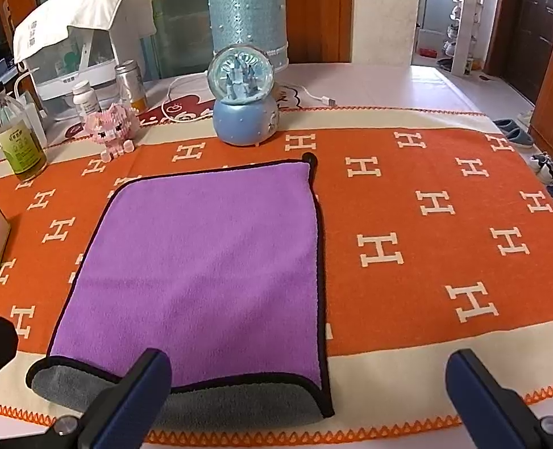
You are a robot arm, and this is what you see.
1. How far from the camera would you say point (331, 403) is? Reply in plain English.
Point (331, 403) lies at roughly 25.2 cm from the camera.
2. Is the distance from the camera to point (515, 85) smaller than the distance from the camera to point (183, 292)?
no
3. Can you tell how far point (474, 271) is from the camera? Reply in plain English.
In camera coordinates, point (474, 271) has a depth of 33.7 cm.
